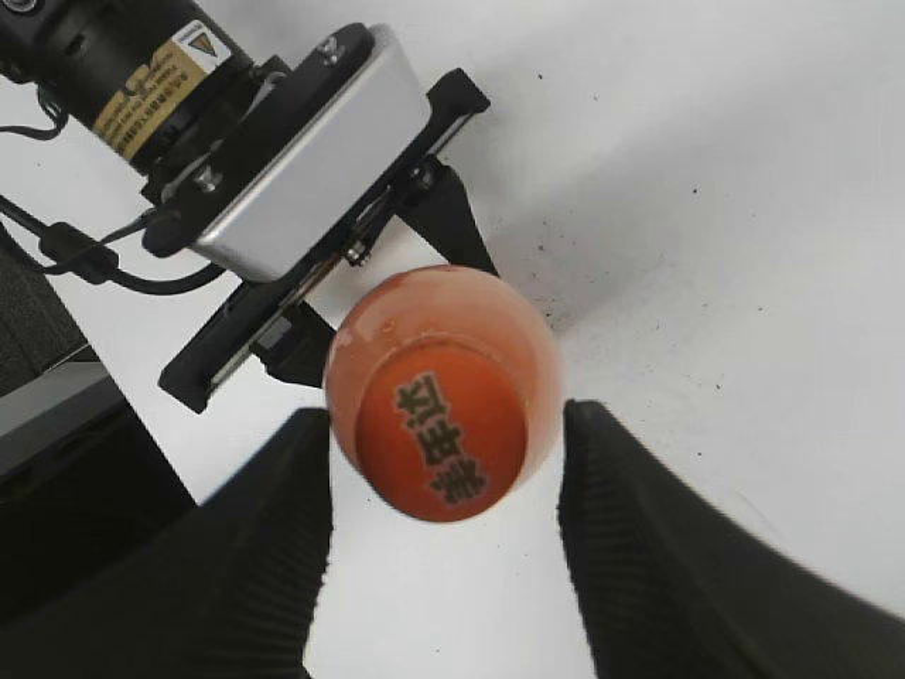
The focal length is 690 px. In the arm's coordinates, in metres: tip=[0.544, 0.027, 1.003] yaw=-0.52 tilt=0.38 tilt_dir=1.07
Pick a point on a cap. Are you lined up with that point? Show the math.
Cap: at (441, 437)
Spot straight below the gripper: (448, 459)
Gap right in the image ≈ -0.001 m
Gap up in the image ≈ 0.005 m
Image right, in the arm's axes = (cos(yaw), sin(yaw)) = (cos(-0.52), sin(-0.52)) = (0.868, -0.497)
Image up, in the arm's axes = (-sin(yaw), cos(yaw)) = (0.497, 0.868)
Move = gap right × image right + gap up × image up = -0.001 × (0.868, -0.497) + 0.005 × (0.497, 0.868) = (0.002, 0.005) m
New position = tip + move = (0.544, 0.027) + (0.002, 0.005) = (0.546, 0.032) m
Length of the move = √(0.002² + 0.005²) = 0.005 m
Lined up (within 0.02 m)? 0.005 < 0.02, so yes
